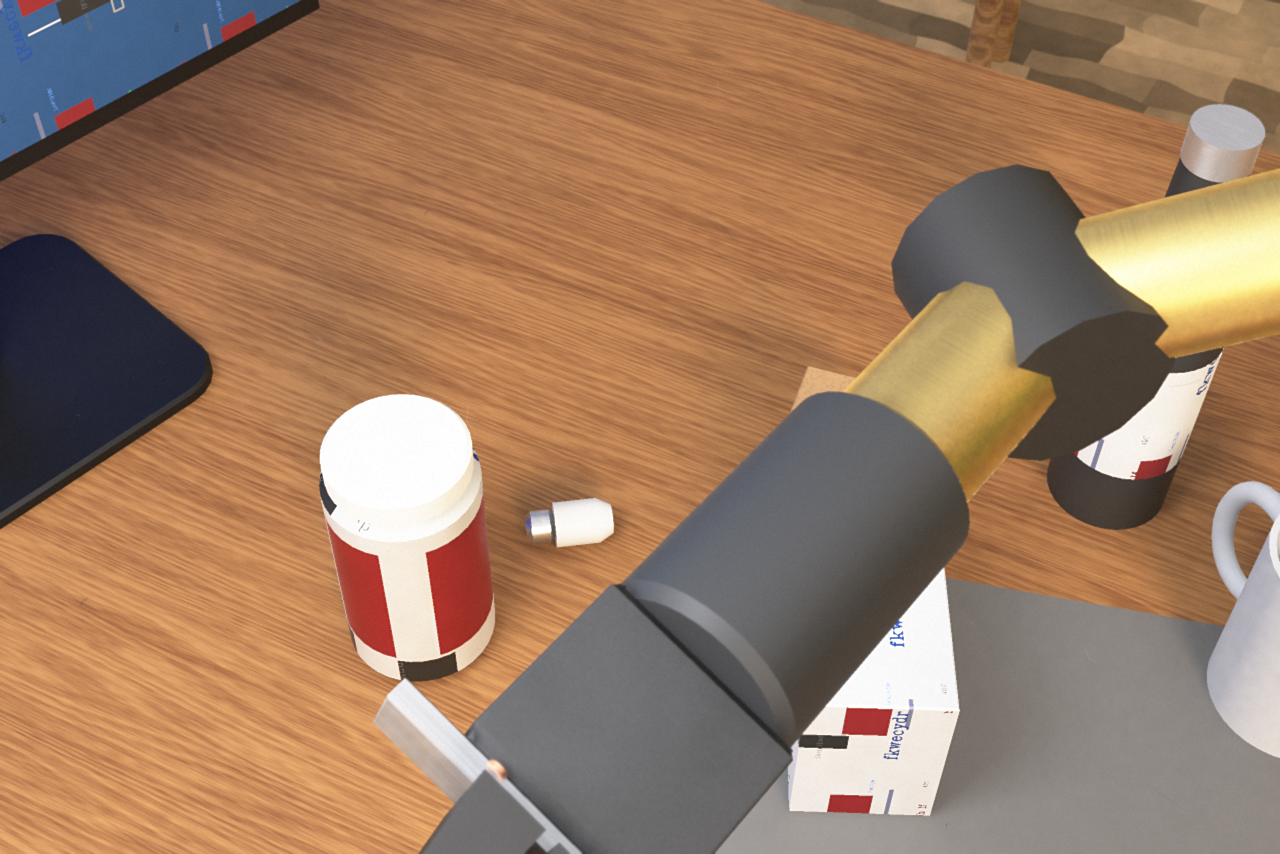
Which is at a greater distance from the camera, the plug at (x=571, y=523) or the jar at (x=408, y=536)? The plug.
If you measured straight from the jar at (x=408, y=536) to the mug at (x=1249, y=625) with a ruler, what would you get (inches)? Approx. 14.4 inches.
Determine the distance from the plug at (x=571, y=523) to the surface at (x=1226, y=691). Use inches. Approx. 12.3 inches.
